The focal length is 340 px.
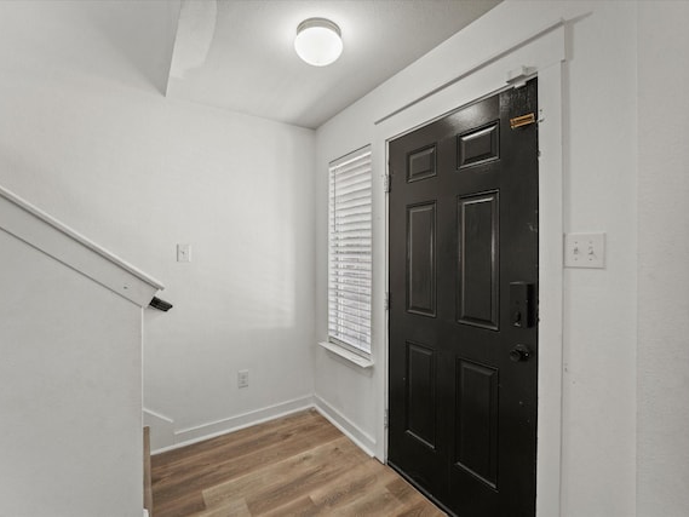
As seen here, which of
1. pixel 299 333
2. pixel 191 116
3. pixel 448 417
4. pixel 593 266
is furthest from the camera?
pixel 299 333

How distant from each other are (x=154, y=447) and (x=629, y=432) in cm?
253

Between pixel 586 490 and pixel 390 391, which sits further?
pixel 390 391

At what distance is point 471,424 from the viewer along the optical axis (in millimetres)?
1521

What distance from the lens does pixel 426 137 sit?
5.71ft

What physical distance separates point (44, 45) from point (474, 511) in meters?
3.31

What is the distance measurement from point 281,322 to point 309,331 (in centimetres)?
27

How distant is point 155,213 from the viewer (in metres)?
2.25

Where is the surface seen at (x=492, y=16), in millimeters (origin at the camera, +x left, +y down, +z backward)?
(-628, -1026, -1411)

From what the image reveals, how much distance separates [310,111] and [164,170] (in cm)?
109

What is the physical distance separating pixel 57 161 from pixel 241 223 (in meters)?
1.08

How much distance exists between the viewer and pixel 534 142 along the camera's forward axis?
1253mm

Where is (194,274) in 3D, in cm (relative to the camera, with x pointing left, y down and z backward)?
(103, 11, -237)

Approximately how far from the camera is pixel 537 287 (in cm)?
126

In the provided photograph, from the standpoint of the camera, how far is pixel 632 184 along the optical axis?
1.01 metres

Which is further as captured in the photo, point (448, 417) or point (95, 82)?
point (95, 82)

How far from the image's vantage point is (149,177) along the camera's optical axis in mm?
2229

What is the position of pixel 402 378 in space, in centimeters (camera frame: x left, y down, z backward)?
(-34, 69, -195)

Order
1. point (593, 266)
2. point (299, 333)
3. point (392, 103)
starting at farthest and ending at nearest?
point (299, 333)
point (392, 103)
point (593, 266)

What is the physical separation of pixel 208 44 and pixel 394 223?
4.37 ft

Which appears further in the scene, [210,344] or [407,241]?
[210,344]

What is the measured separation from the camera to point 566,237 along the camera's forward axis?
1.18m

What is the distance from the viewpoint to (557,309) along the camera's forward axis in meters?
1.20
